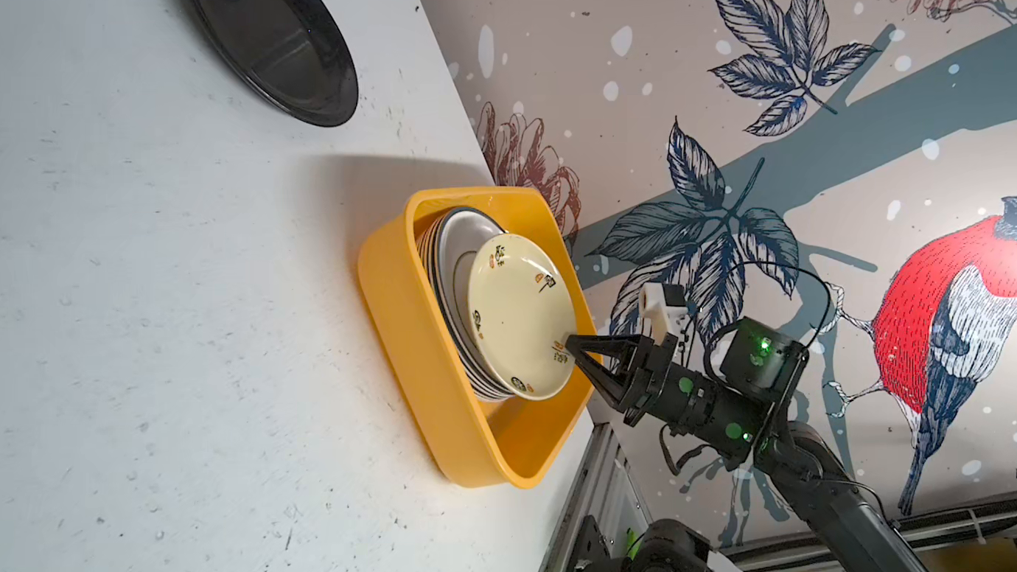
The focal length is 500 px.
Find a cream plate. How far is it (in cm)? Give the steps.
Location: (518, 295)
Opposite edges: (495, 236), (548, 397)
Apparent size = √((548 − 495)² + (397 − 236)²) = 169 px
True size ≈ 15.2 cm
Depth = focal length × true size ÷ apparent size = 500 × 15.2 ÷ 169 = 45.0 cm
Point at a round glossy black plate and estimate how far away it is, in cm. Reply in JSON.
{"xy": [263, 13], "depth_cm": 39.2}
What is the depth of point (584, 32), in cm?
69.5
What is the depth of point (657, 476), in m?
0.88
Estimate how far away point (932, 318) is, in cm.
67.7
